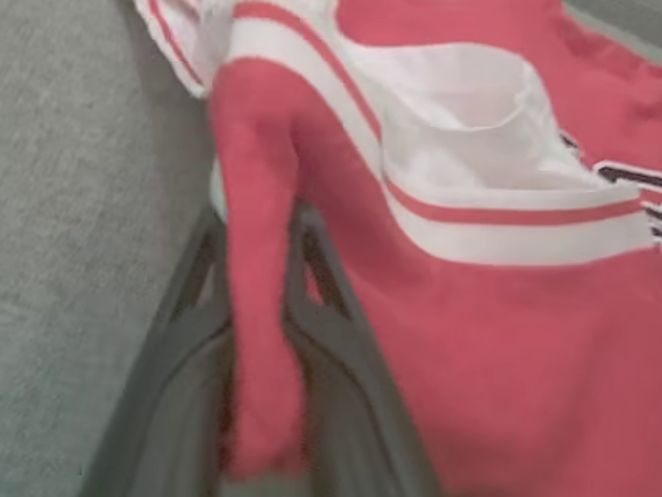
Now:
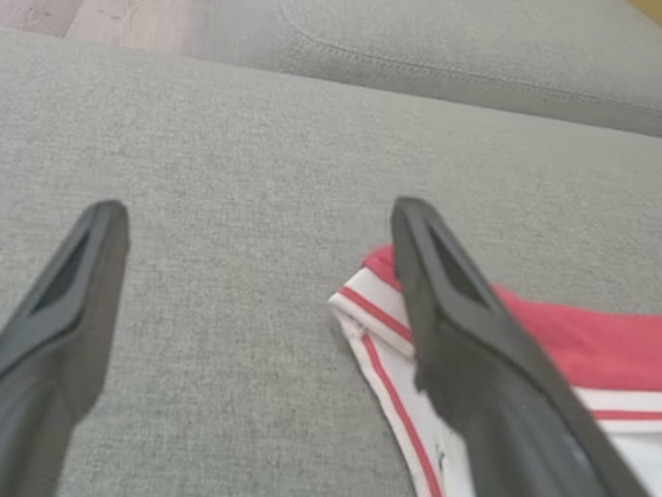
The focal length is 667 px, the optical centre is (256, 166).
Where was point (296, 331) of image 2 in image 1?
hidden
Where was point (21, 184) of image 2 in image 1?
out of view
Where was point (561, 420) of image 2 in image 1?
on the gripper
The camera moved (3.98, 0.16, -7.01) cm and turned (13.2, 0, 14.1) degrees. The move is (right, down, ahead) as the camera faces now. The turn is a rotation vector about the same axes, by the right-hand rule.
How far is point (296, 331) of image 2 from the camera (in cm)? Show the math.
In image 1: hidden, so can't triangulate
Estimated depth ≈ 23.1 cm
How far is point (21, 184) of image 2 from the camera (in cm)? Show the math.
In image 1: out of view, so can't triangulate
Estimated depth ≈ 26.7 cm
